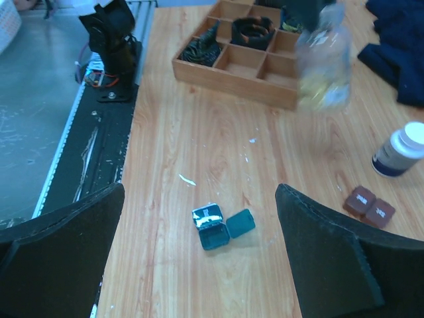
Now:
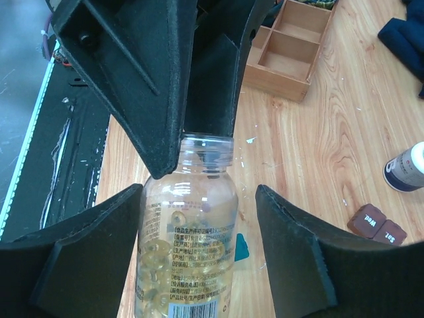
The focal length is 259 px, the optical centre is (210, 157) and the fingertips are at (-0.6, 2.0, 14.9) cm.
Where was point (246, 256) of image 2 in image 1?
[251, 227]
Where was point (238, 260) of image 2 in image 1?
[245, 232]
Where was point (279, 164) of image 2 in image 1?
[279, 159]
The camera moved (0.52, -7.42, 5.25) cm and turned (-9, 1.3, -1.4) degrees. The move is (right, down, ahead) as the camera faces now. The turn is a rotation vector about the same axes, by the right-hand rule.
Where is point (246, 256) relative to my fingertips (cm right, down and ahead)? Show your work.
Match in image 1: (251, 227)
Lens distortion: small
Without the rotation = (251, 227) rotated by (9, -1.3, 1.4) degrees = (243, 186)
Parallax in y = 186 - 256 = -70 px
Pixels from centre = 186 - 157 = 29 px
Depth = (focal length * move down - pixels from centre * move ahead) / parallax = (259 * (-7.42) - 29 * 5.25) / (-70) = (-1921.78 - 152.25) / (-70) = -2074.03 / (-70) = 29.6 cm
Right of the camera = (x - centre x) * depth / focal length = (246 - 210) * 29.6 / 259 = 4.1 cm
Down from the camera = (y - centre y) * depth / focal length = (256 - 157) * 29.6 / 259 = 11.3 cm
From the fingertips = (right, down, depth) - fingertips = (4.1, 11.3, 29.6) - (-0.6, 2.0, 14.9) = (4.7, 9.3, 14.7) cm
Is that point where the fingertips would close? no
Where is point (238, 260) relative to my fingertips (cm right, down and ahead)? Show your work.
Match in image 1: (245, 232)
Lens distortion: small
Without the rotation = (245, 232) rotated by (9, -1.3, 1.4) degrees = (237, 190)
Parallax in y = 190 - 260 = -70 px
Pixels from centre = 190 - 157 = 33 px
Depth = (focal length * move down - pixels from centre * move ahead) / parallax = (259 * (-7.42) - 33 * 5.25) / (-70) = (-1921.78 - 173.25) / (-70) = -2095.03 / (-70) = 29.9 cm
Right of the camera = (x - centre x) * depth / focal length = (238 - 210) * 29.9 / 259 = 3.2 cm
Down from the camera = (y - centre y) * depth / focal length = (260 - 157) * 29.9 / 259 = 11.9 cm
From the fingertips = (right, down, depth) - fingertips = (3.2, 11.9, 29.9) - (-0.6, 2.0, 14.9) = (3.8, 9.9, 15.0) cm
Is that point where the fingertips would close? no
